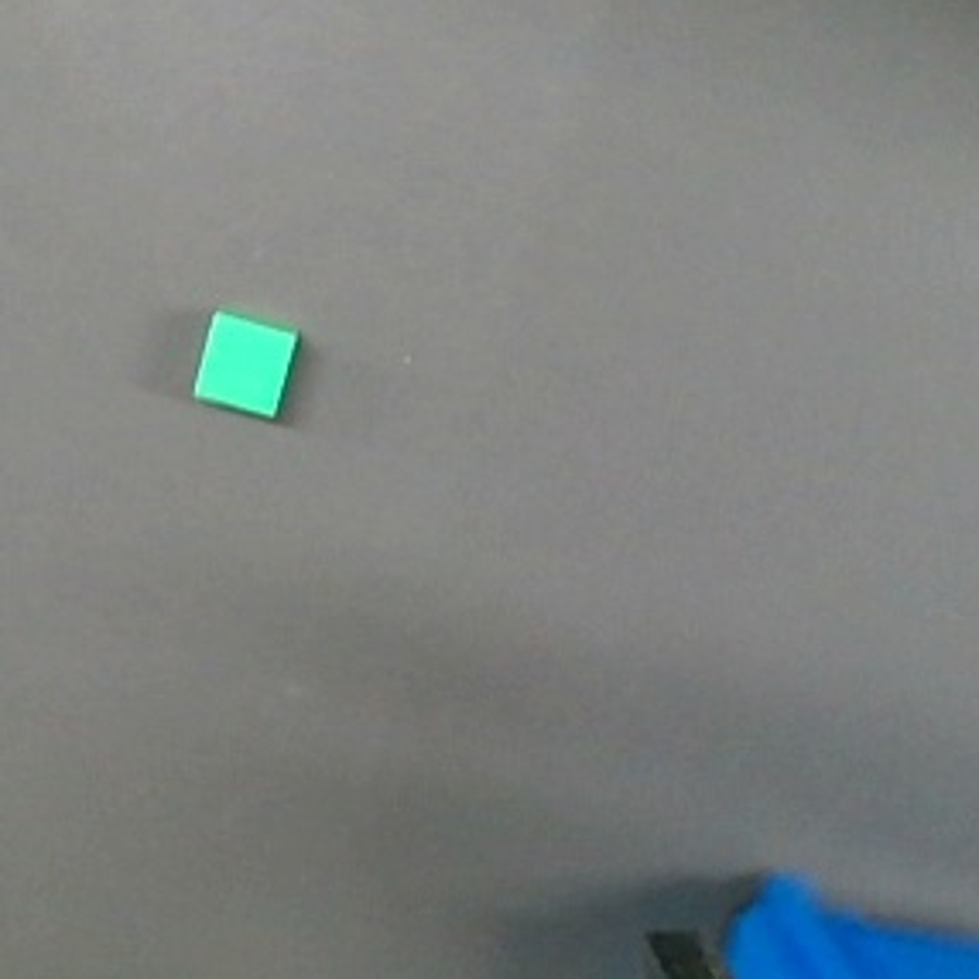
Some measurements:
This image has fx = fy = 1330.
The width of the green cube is 0.037 m.
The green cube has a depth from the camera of 0.574 m.
